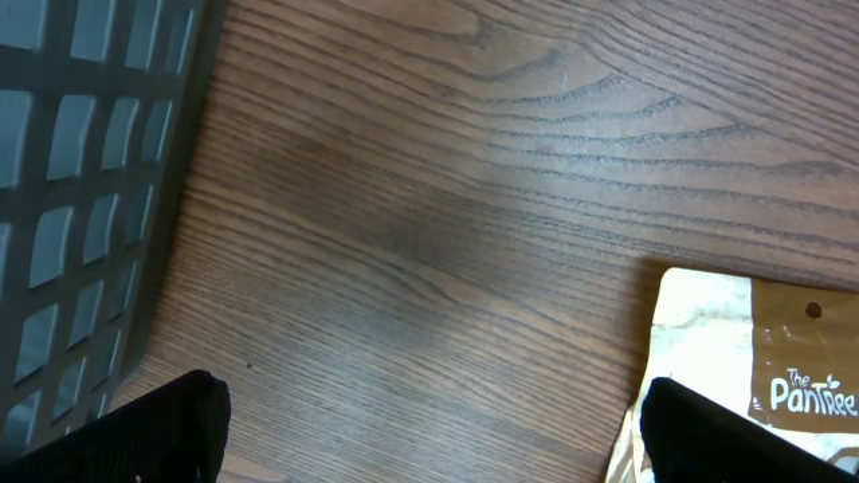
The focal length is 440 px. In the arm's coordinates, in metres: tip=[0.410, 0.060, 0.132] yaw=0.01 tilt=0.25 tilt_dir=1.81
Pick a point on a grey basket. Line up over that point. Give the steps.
Grey basket: at (105, 59)
Going straight down, the gripper lands at: (445, 251)
Offset right in the image ≈ -0.101 m
Offset up in the image ≈ 0.079 m
Image right, in the arm's axes = (cos(yaw), sin(yaw)) = (cos(0.01), sin(0.01)) = (1.000, 0.010)
Image up, in the arm's axes = (-sin(yaw), cos(yaw)) = (-0.010, 1.000)
Move = offset right · image right + offset up · image up = -0.101 · (1.000, 0.010) + 0.079 · (-0.010, 1.000) = (-0.102, 0.078) m
New position = tip + move = (0.410, 0.060) + (-0.102, 0.078) = (0.308, 0.138) m
Length of the move = √((-0.102)² + 0.078²) = 0.128 m
Already lined up (within 0.02 m)? 0.128 ≥ 0.02, so no
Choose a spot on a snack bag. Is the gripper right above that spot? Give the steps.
Snack bag: at (756, 340)
Going straight down, the gripper lands at: (445, 251)
Offset right in the image ≈ 0.144 m
Offset up in the image ≈ -0.031 m
Image right, in the arm's axes = (cos(yaw), sin(yaw)) = (cos(0.01), sin(0.01)) = (1.000, 0.010)
Image up, in the arm's axes = (-sin(yaw), cos(yaw)) = (-0.010, 1.000)
Move = offset right · image right + offset up · image up = 0.144 · (1.000, 0.010) + (-0.031) · (-0.010, 1.000) = (0.144, -0.030) m
New position = tip + move = (0.410, 0.060) + (0.144, -0.030) = (0.554, 0.030) m
Length of the move = √(0.144² + (-0.030)²) = 0.147 m
Lined up (within 0.02 m)? 0.147 ≥ 0.02, so no
